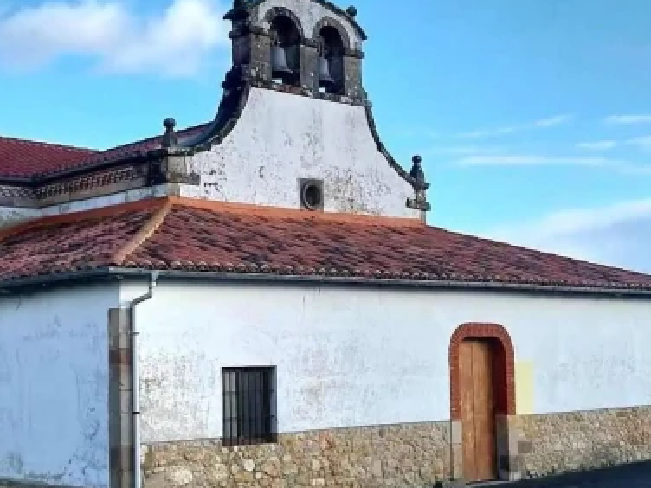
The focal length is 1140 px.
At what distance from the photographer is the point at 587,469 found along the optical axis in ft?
65.5

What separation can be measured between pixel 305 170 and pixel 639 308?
6964 millimetres

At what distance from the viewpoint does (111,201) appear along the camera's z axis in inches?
728

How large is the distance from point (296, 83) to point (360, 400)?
5869mm

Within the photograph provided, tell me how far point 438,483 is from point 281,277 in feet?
14.9

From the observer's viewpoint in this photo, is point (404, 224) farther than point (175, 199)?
Yes

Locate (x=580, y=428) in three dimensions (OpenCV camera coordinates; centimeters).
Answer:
(440, 319, 2000)

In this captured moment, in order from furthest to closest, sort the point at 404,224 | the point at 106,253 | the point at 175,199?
1. the point at 404,224
2. the point at 175,199
3. the point at 106,253

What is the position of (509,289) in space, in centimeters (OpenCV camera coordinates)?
(293, 73, 1845)

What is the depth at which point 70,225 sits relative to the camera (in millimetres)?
18426

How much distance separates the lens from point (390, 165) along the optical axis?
2088cm

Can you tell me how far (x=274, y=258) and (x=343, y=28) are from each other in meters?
6.25

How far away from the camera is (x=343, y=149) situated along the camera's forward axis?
2000cm

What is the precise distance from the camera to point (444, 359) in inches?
690

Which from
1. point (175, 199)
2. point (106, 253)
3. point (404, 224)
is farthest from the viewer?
point (404, 224)

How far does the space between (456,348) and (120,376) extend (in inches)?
243

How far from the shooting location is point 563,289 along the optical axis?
19261 millimetres

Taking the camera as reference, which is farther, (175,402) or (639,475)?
(639,475)

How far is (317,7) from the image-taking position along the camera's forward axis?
1962 centimetres

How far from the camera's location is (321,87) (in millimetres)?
19856

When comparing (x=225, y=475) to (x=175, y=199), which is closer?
(x=225, y=475)

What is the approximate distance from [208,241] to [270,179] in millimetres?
3581

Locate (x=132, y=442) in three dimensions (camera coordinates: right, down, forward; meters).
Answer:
(-2.28, 2.35, 13.38)
